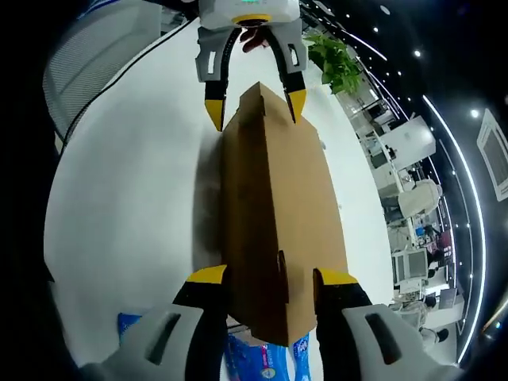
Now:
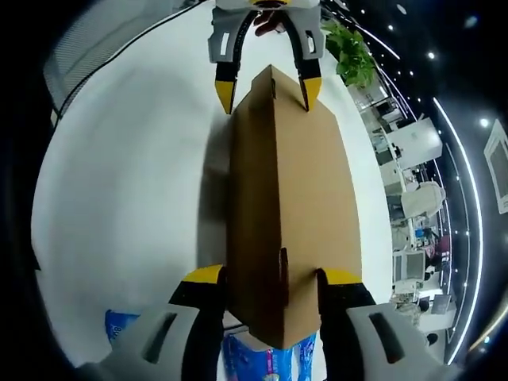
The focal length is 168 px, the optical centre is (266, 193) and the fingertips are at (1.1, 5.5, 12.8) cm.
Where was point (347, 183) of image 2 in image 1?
[330, 193]
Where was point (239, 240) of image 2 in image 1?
[235, 246]
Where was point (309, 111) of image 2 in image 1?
[295, 123]
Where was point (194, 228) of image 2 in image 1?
[189, 237]
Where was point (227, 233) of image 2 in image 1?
[222, 241]
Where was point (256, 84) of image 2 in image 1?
[245, 101]
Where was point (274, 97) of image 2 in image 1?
[263, 114]
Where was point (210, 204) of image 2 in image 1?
[204, 215]
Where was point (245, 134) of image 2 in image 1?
[237, 148]
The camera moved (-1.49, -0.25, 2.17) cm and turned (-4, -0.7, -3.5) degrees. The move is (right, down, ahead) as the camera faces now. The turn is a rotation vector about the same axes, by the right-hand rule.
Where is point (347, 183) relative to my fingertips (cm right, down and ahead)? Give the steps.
Same point in image 1: (330, 193)
Lens distortion: too large to triangulate
Estimated depth ≈ 18.4 cm
Right of the camera ≈ 9.7 cm
Down from the camera ≈ -1.2 cm
Offset = (right, down, depth) - fingertips = (9.7, -1.2, 18.4) - (1.1, 5.5, 12.8) = (8.6, -6.7, 5.6) cm
If I closed now, would that point be between the fingertips? no
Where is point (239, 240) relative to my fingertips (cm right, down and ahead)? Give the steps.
Same point in image 1: (235, 246)
Lens distortion: too large to triangulate
Estimated depth ≈ 14.8 cm
Right of the camera ≈ -2.5 cm
Down from the camera ≈ 4.3 cm
Offset = (right, down, depth) - fingertips = (-2.5, 4.3, 14.8) - (1.1, 5.5, 12.8) = (-3.6, -1.2, 2.0) cm
If I closed now, would that point be between the fingertips? no
